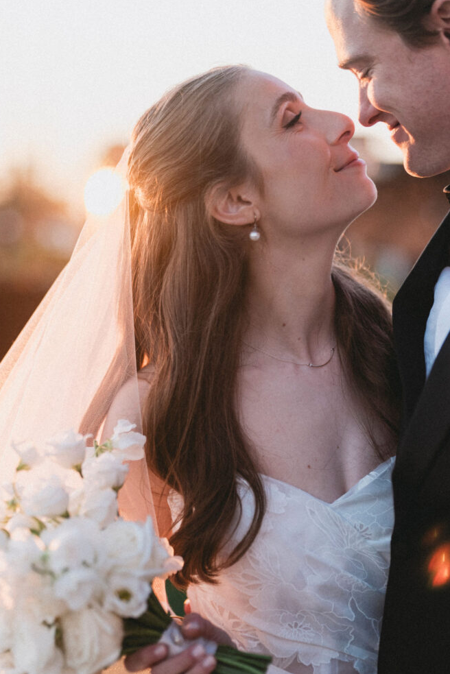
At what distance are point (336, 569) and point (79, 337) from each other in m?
1.05

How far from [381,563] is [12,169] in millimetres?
19863

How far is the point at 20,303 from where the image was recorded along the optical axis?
18.7 m

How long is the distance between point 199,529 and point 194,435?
12.4 inches

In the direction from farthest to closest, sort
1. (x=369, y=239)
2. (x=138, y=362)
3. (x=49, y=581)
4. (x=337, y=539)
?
1. (x=369, y=239)
2. (x=138, y=362)
3. (x=337, y=539)
4. (x=49, y=581)

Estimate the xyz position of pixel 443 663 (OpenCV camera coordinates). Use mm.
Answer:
(503, 753, 1941)

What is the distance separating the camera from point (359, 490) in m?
2.46

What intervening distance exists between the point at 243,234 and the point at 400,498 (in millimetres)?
1287

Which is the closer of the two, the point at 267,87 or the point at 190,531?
the point at 190,531

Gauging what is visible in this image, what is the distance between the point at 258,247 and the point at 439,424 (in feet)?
4.12

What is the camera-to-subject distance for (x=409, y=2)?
229 centimetres

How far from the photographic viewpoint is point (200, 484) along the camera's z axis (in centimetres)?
247

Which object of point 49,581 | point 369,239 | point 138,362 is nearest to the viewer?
point 49,581

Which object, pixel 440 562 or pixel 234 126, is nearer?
pixel 440 562

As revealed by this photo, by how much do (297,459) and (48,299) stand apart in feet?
3.16

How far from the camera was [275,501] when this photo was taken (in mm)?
2446

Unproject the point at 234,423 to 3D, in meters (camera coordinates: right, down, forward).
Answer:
(0.03, 0.26, 2.62)

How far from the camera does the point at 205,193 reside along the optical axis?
2972 millimetres

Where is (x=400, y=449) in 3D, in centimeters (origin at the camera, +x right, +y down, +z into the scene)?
(41, 26, 200)

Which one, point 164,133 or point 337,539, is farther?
point 164,133

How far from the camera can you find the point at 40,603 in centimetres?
171

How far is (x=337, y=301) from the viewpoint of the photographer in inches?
124

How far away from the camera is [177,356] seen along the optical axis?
2.78 meters
